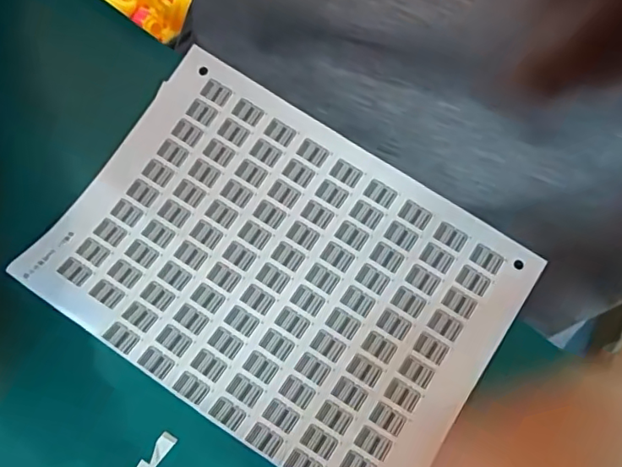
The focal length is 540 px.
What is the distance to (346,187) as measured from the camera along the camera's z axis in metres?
0.275

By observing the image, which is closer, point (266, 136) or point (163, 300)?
point (163, 300)

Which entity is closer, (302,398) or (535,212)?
(302,398)

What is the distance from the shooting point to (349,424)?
0.232m

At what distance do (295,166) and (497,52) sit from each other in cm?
10.2

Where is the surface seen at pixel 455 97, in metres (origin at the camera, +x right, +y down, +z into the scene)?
(0.076, -0.071, 0.303)

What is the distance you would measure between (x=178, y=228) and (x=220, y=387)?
83 millimetres

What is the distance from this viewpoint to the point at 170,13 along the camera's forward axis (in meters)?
0.808

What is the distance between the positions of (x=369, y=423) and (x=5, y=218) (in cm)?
23.4

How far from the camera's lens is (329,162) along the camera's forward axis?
27.9 centimetres

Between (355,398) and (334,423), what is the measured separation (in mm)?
15

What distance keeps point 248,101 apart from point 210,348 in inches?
5.11

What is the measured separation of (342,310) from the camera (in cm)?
25.4

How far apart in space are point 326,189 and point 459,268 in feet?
0.247

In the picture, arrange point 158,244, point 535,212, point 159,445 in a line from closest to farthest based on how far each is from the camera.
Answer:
point 159,445 → point 158,244 → point 535,212

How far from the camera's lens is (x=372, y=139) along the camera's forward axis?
32.8 cm

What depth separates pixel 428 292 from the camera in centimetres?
25.9

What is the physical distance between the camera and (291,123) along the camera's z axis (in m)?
0.284

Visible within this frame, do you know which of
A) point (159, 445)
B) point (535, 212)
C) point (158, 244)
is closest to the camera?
point (159, 445)

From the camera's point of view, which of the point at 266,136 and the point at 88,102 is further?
the point at 88,102

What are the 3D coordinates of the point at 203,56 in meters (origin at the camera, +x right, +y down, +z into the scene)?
(-0.057, -0.092, 0.291)

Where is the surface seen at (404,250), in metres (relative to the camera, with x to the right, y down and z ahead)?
(0.045, 0.009, 0.265)

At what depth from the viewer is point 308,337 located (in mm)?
248
